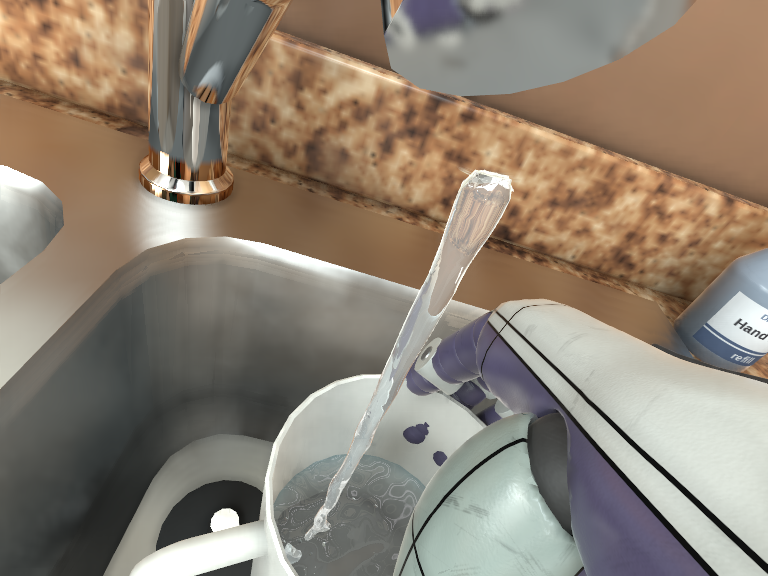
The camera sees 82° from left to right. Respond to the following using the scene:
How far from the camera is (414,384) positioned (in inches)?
6.88

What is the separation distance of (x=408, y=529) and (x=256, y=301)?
235 millimetres

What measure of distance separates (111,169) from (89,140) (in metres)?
0.041

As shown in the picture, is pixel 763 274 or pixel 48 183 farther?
pixel 763 274

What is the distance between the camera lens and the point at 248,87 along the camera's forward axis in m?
0.330

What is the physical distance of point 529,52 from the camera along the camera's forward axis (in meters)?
0.071

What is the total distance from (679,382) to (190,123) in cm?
27.6

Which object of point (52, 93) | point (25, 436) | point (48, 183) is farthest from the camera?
point (52, 93)

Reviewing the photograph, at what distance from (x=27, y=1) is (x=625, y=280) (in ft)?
1.705

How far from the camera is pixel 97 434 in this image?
24.6 centimetres

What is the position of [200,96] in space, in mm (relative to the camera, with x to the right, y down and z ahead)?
(-102, -106, 245)

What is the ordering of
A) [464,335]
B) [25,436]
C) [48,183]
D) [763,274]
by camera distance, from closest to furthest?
[464,335] → [25,436] → [48,183] → [763,274]

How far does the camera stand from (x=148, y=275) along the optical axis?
0.250 metres

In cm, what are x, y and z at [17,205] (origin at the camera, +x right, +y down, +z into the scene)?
(-22.3, -5.0, 26.8)

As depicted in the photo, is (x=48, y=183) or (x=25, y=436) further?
(x=48, y=183)

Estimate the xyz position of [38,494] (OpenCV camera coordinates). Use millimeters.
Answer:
(-159, 95, 203)

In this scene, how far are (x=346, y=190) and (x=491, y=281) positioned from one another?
14.4 cm

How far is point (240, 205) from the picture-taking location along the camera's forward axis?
0.306 meters

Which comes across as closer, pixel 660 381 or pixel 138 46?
pixel 660 381

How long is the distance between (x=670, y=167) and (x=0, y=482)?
1.526 ft

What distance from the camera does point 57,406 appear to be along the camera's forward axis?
0.200 meters

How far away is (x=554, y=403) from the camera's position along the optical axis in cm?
8.1

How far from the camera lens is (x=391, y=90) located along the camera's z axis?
32.4 centimetres
